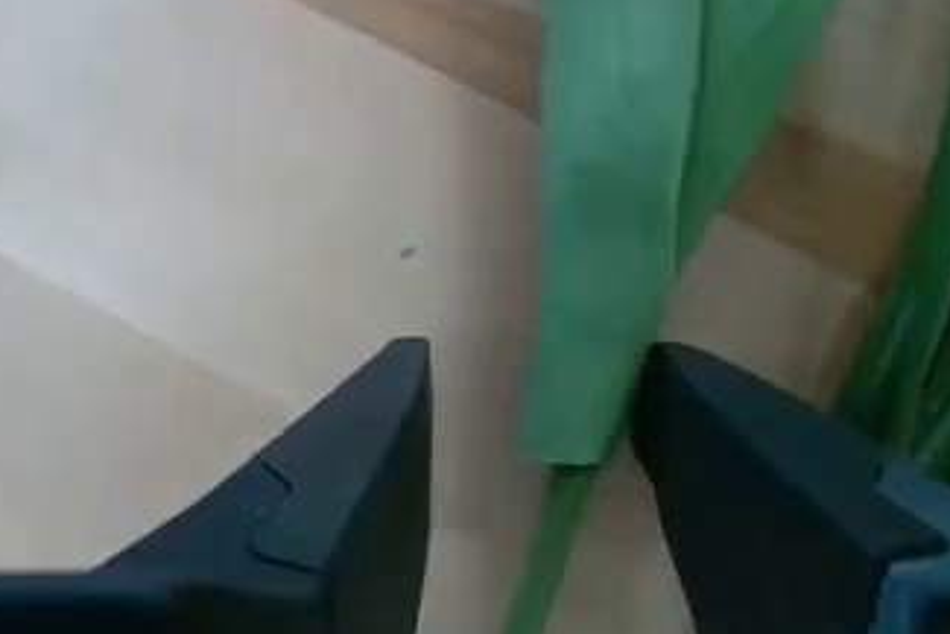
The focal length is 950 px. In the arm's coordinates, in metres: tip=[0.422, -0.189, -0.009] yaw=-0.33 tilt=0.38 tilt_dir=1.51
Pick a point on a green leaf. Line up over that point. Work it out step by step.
Green leaf: at (615, 100)
Where the gripper would land: (551, 377)
Gap right in the image ≈ 0.006 m
Gap up in the image ≈ 0.029 m
Image right, in the arm's axes = (cos(yaw), sin(yaw)) = (cos(-0.33), sin(-0.33)) = (0.946, -0.324)
Image up, in the arm's axes = (-sin(yaw), cos(yaw)) = (0.324, 0.946)
Move = gap right · image right + gap up · image up = 0.006 · (0.946, -0.324) + 0.029 · (0.324, 0.946) = (0.015, 0.025) m
Target = tip + move = (0.422, -0.189) + (0.015, 0.025) = (0.437, -0.164) m
Length of the move = √(0.015² + 0.025²) = 0.029 m
Lined up to begin with (within 0.02 m)? 0.029 ≥ 0.02, so no
